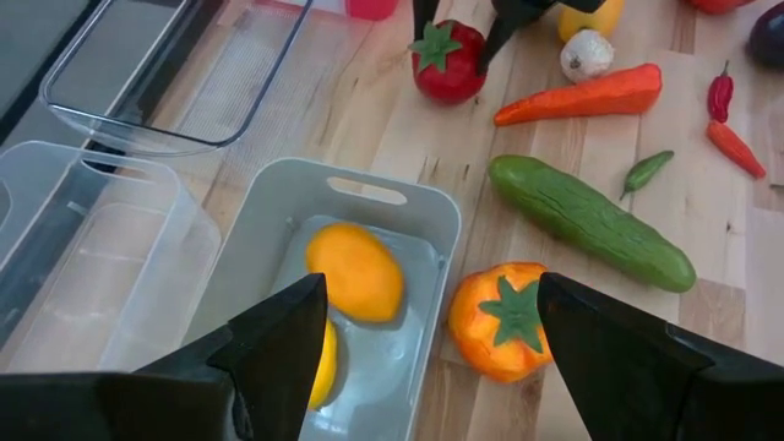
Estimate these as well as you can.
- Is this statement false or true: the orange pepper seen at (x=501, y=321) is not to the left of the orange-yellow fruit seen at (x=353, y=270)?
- true
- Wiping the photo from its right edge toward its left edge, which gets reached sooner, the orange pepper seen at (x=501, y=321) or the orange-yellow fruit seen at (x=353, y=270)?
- the orange pepper
